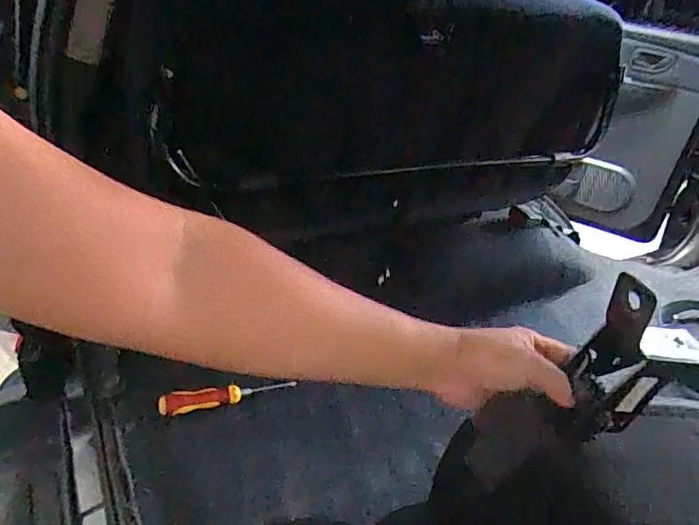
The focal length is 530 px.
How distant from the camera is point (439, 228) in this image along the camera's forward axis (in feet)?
3.515

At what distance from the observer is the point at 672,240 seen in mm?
2031

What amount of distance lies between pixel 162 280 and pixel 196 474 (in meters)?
0.503

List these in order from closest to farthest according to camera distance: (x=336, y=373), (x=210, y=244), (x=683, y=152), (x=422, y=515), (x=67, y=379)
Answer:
(x=210, y=244) < (x=336, y=373) < (x=422, y=515) < (x=67, y=379) < (x=683, y=152)

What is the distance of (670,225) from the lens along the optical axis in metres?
2.036

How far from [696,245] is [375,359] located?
78.11 inches

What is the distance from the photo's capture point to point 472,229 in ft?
3.537

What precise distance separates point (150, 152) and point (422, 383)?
0.422 meters

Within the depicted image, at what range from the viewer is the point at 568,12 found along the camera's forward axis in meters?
0.751

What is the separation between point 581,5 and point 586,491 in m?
0.652

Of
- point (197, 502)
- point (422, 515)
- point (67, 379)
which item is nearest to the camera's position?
point (422, 515)

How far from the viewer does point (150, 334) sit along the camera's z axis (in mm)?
328

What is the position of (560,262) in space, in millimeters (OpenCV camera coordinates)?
(478, -1, 1192)

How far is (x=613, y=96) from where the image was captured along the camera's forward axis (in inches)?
40.42

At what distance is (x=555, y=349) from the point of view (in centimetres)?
49.1

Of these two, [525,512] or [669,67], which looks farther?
[669,67]

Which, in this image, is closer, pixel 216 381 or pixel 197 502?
pixel 197 502

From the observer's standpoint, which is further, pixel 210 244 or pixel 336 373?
pixel 336 373

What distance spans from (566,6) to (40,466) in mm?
1049

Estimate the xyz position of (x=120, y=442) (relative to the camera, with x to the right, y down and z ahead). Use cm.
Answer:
(-33.0, 25.9, 76.1)

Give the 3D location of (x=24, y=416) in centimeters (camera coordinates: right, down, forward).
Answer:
(-52.2, 24.6, 84.5)

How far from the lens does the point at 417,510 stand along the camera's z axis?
582 mm

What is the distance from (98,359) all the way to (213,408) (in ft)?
0.658
